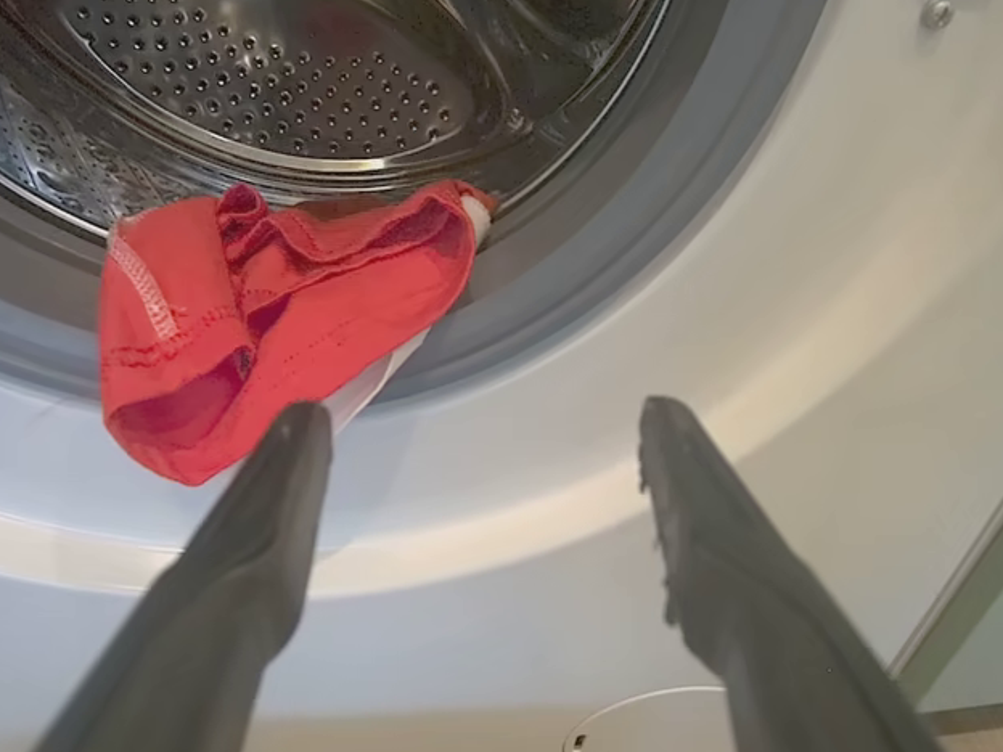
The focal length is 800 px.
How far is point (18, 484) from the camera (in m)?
0.287
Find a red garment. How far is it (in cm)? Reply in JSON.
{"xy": [238, 306], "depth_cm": 24.8}
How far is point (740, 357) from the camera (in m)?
0.282
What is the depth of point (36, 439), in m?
0.277
